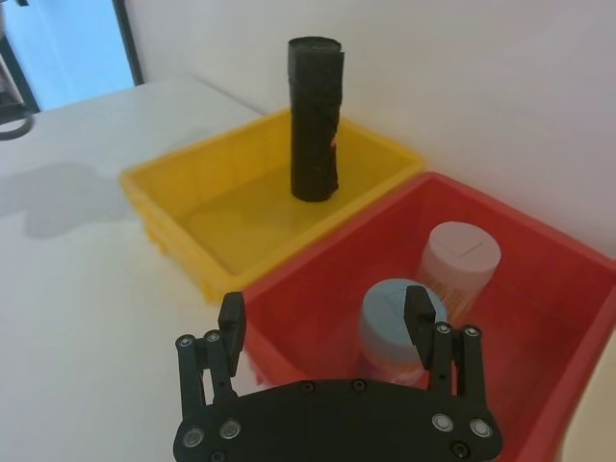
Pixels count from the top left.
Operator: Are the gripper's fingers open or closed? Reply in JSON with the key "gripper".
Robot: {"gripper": "open"}
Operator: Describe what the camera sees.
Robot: A yellow bin and a red bin sit side by side on a white surface against a pale wall. A black cylinder stands in the yellow bin, while the red bin holds two cylindrical containers, one with a blue-grey top and one with a pale pink top. A black two-fingered gripper reaches in from the bottom of the view.
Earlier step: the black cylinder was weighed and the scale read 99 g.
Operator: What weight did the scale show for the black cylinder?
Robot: 99 g
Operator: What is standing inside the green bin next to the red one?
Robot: That bin is yellow; it holds a black cylinder.
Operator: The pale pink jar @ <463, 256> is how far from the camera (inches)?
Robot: 10.1 inches.
